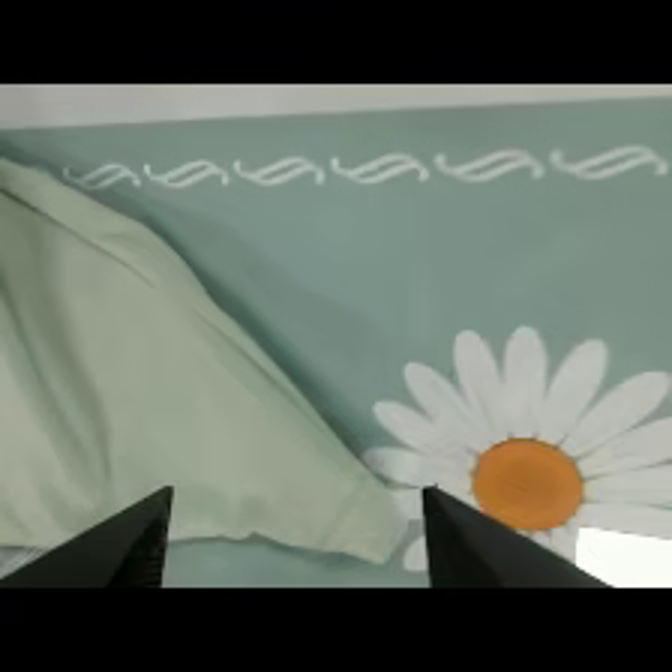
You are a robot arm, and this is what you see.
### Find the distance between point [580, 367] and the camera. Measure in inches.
approximately 9.1 inches

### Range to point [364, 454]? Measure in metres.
approximately 0.267 metres

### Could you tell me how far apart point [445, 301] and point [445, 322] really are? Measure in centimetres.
approximately 0.8 centimetres

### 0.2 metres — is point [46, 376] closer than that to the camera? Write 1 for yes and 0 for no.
0

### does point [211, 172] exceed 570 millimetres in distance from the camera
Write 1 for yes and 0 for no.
0

